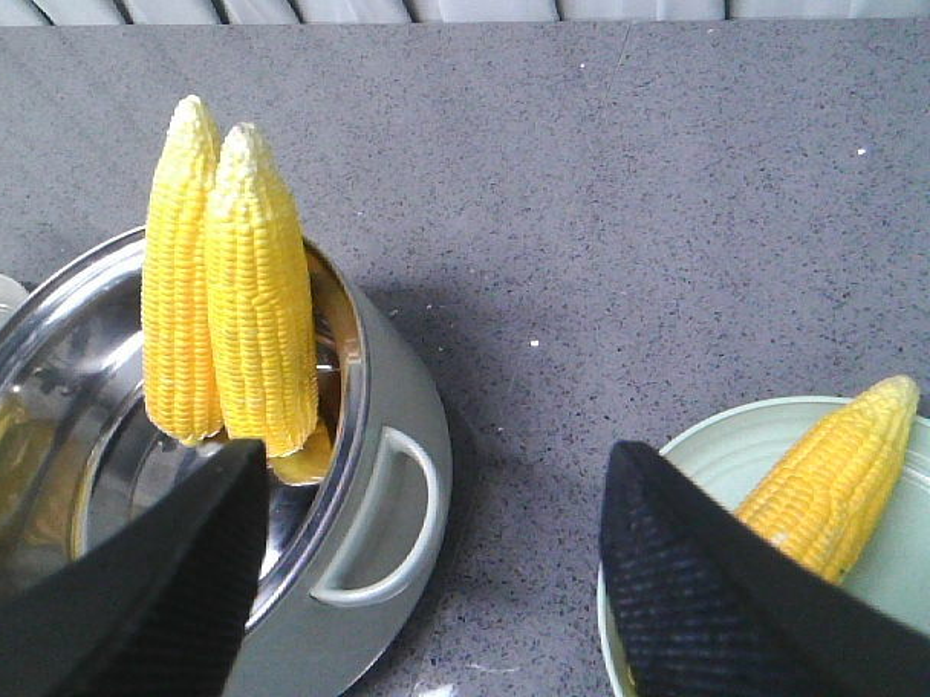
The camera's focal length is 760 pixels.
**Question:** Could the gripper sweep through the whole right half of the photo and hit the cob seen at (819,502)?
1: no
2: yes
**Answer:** 2

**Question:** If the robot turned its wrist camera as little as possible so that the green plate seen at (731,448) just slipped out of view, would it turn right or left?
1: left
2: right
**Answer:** 1

